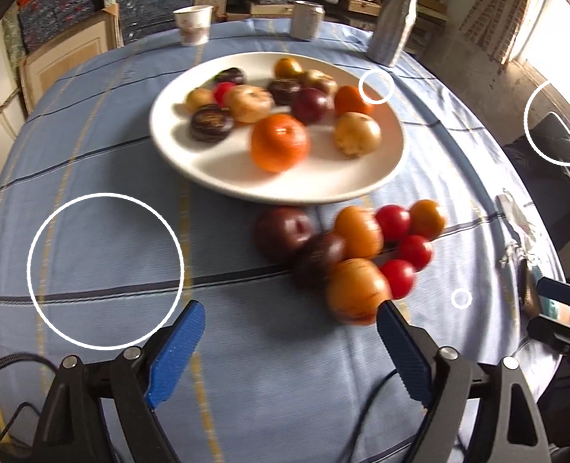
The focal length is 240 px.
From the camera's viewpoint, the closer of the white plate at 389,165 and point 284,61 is the white plate at 389,165.
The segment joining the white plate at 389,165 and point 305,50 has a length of 13.2in.
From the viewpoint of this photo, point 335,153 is 8.8in away.
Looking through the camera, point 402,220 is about 6.9in away.
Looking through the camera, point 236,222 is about 7.4in away.
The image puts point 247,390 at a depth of 5.2in.
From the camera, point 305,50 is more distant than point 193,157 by 6.9in.
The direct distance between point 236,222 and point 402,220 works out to 5.2in.
